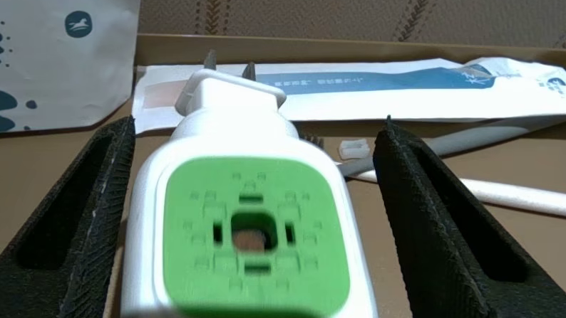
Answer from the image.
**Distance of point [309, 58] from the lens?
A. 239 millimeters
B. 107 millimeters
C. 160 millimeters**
A

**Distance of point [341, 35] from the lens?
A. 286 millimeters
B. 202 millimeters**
A

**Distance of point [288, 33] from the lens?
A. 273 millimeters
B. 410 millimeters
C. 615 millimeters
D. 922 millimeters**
A

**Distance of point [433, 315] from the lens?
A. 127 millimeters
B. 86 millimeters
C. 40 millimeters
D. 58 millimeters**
B

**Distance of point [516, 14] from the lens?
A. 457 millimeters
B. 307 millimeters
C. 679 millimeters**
B

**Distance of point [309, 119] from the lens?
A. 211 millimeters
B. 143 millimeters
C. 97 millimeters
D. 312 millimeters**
A

